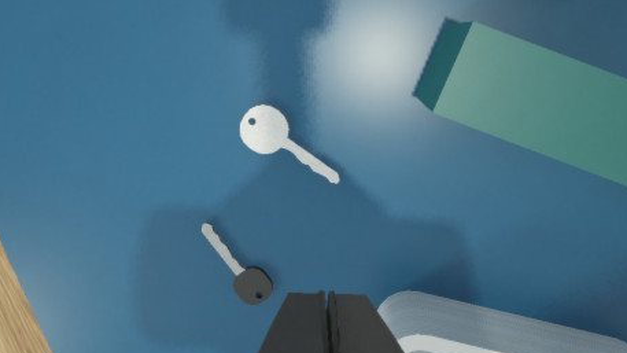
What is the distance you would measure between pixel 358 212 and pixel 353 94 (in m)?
0.061

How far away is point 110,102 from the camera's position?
0.272 meters

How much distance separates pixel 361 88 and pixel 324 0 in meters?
0.045

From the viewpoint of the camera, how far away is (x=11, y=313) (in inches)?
48.10

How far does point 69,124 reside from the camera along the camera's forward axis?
277mm

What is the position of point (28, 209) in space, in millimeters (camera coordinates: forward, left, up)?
(291, 160, -18)

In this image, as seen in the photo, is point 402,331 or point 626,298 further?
point 626,298

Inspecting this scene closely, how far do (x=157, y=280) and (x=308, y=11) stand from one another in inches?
6.58

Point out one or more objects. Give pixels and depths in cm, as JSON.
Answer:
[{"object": "key", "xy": [276, 138], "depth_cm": 26.8}, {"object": "block", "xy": [550, 103], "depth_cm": 20.4}]

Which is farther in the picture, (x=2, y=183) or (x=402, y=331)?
(x=2, y=183)

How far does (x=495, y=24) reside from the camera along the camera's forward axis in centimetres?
25.1

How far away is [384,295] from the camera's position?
0.290 metres

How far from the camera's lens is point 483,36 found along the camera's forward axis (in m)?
0.199

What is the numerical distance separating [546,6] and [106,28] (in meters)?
0.209

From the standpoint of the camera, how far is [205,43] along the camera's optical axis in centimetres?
26.1

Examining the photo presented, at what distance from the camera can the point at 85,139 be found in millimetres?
278

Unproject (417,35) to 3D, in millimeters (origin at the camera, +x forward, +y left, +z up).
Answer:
(254, -49, 66)
